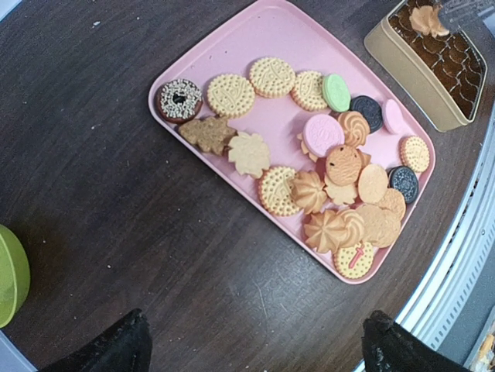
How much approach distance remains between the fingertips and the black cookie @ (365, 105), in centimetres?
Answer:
22.5 cm
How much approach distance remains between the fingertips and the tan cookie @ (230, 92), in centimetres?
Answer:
19.8 cm
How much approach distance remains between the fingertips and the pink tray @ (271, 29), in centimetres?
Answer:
26.1 cm
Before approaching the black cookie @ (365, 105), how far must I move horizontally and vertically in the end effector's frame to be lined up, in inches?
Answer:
4.9 in right, then 2.7 in up
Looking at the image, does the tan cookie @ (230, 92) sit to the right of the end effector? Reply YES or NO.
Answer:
NO
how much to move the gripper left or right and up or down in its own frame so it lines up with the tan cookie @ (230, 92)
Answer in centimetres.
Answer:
2.6 cm left, then 7.7 cm up
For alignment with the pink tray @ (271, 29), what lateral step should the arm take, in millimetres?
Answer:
16 mm right
